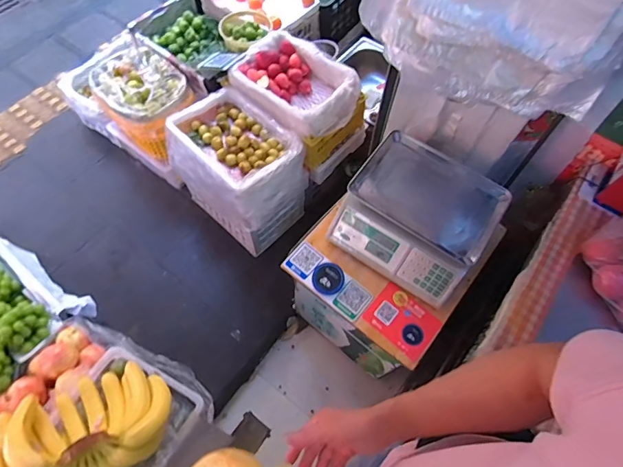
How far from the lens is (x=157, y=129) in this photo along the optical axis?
4.946 ft

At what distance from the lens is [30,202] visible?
183.5cm

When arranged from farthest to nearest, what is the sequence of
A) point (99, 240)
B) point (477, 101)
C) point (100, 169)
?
point (100, 169), point (99, 240), point (477, 101)

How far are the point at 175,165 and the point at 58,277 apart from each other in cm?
70.6

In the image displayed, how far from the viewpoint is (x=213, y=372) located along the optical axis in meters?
1.50

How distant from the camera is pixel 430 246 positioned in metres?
0.92

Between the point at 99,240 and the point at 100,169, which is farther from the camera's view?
the point at 100,169

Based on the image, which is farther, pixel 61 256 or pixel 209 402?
pixel 61 256

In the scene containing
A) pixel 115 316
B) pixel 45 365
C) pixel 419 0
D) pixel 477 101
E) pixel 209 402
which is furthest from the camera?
pixel 115 316

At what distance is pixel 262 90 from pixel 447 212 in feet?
2.48

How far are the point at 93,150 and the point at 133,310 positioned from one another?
0.88 meters

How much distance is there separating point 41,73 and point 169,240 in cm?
135.1

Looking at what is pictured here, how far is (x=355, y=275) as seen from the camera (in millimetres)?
1014

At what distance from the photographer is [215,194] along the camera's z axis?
141.4cm

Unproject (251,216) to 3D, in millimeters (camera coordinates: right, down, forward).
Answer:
(-207, -58, 1377)

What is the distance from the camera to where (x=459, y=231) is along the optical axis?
100.5cm

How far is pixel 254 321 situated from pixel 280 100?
32.88 inches

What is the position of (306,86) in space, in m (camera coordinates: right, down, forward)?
(-0.019, -0.536, 1.453)

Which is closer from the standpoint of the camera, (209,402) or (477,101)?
(477,101)

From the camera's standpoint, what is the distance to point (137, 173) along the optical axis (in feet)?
6.12

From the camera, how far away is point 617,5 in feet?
1.82

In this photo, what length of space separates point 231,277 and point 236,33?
0.95 metres

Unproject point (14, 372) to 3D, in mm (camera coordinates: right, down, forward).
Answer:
(-885, 414, 1189)
